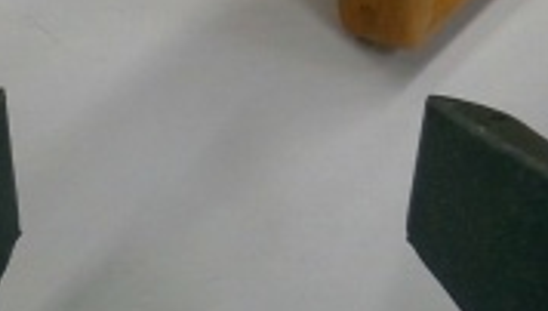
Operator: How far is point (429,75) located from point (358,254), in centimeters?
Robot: Best guess: 5.7 cm.
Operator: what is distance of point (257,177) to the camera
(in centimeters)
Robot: It's about 15.6 cm away.
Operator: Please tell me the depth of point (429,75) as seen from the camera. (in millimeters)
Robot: Roughly 183 mm from the viewpoint.
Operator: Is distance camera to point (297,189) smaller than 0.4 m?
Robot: yes
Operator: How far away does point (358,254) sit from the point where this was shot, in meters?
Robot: About 0.151 m.
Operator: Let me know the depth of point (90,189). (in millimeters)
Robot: It's 145 mm away.
